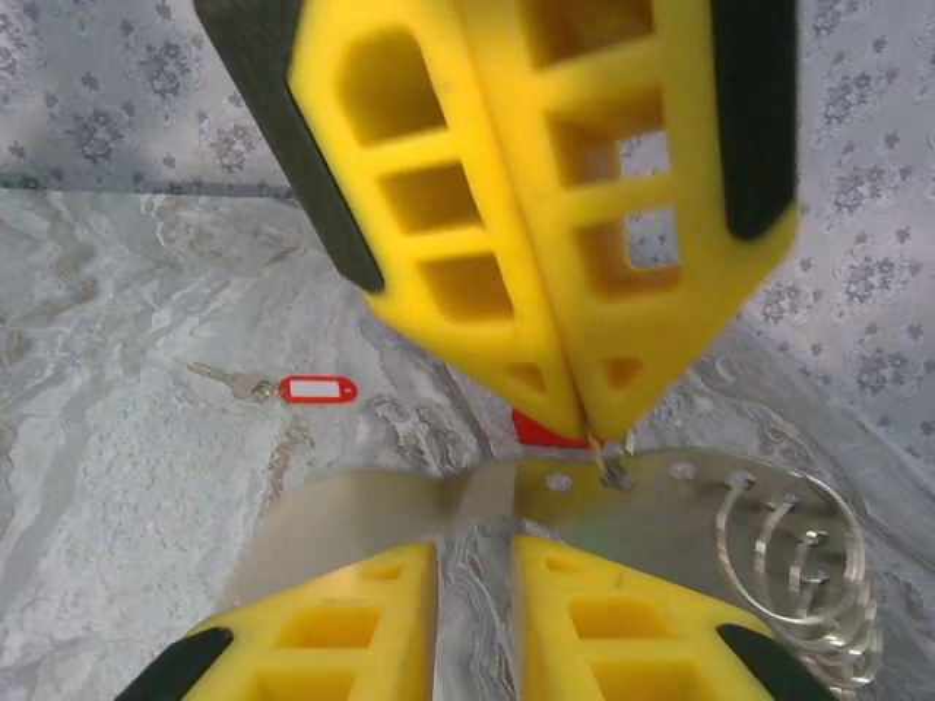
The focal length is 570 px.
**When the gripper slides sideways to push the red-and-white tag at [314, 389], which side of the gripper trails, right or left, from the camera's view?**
Right.

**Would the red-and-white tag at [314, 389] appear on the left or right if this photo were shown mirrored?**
Right.

